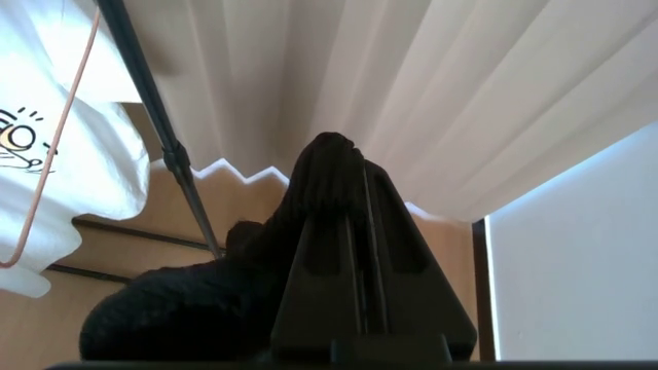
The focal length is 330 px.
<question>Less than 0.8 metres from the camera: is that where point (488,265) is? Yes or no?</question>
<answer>No.</answer>
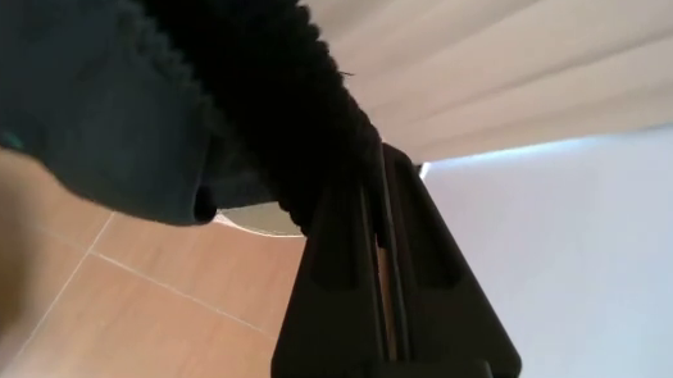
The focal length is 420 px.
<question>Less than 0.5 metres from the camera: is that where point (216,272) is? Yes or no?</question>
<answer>No.</answer>
